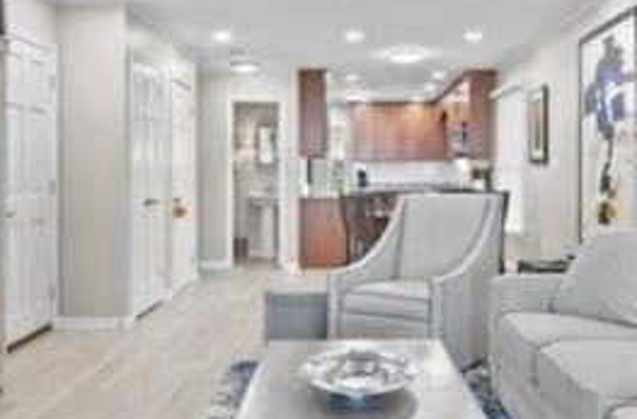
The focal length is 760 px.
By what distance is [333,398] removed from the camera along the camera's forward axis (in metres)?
2.35

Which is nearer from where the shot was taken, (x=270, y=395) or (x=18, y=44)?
(x=270, y=395)

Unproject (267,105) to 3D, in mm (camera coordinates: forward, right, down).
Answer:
(9789, -645, -1375)

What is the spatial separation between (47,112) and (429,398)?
13.0 feet

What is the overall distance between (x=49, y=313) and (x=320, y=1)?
293 cm

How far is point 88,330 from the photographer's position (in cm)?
564

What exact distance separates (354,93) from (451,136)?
163 cm

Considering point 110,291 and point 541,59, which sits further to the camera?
point 541,59

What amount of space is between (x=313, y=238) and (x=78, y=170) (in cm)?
383

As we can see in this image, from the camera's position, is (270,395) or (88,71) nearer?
(270,395)

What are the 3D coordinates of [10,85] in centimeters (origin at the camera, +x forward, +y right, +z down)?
(480, -191, -79)

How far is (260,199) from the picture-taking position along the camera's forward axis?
1008 cm

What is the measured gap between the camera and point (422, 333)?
13.9ft

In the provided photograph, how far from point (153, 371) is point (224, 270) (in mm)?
4406

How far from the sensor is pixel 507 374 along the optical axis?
11.4ft

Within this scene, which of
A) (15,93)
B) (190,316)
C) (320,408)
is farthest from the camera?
(190,316)

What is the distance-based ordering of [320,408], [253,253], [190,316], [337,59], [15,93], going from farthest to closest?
[253,253] > [337,59] > [190,316] > [15,93] > [320,408]

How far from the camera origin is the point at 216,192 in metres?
8.95

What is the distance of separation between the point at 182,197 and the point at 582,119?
4.05 metres

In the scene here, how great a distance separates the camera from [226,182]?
9.00 meters

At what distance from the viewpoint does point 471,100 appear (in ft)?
30.5

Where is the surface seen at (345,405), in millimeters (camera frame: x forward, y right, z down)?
(2296, 84, 565)

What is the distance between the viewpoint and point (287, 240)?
8.95 metres
